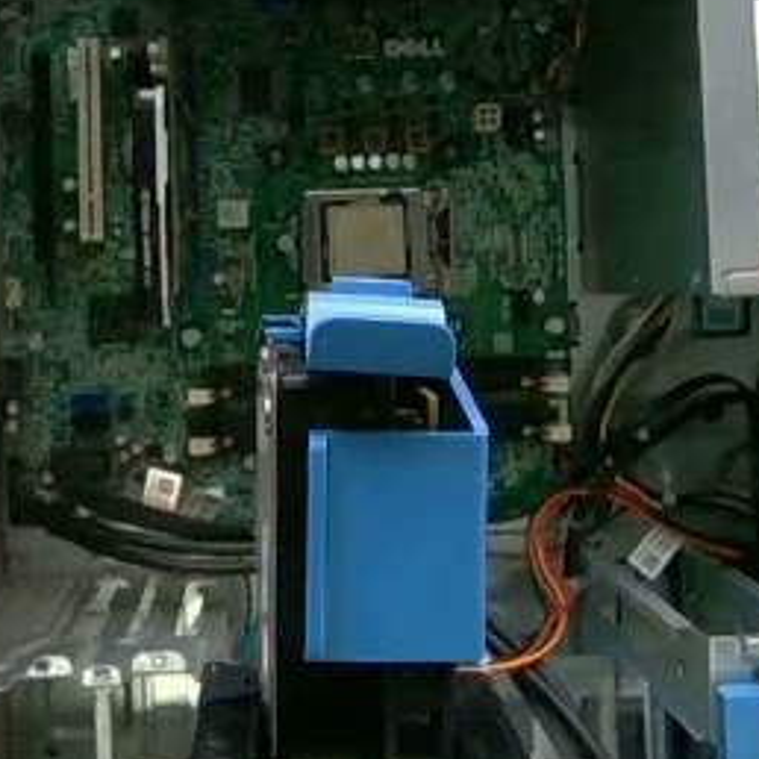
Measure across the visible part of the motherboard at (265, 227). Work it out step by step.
True size ~ 24.3 cm
Edge pixels: (1, 234), (566, 221)
Size in pixels = sqrt((566 - 1)**2 + (234 - 221)**2) = 565 px
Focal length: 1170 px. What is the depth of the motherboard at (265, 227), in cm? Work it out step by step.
Distance = focal length * true size / size in pixels = 1170 * 24.3 / 565 = 50.3 cm
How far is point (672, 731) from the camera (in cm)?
39.3
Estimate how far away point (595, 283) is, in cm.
49.7
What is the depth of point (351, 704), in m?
0.132
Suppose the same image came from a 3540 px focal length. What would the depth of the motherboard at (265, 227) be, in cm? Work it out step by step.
Distance = focal length * true size / size in pixels = 3540 * 24.3 / 565 = 152.3 cm
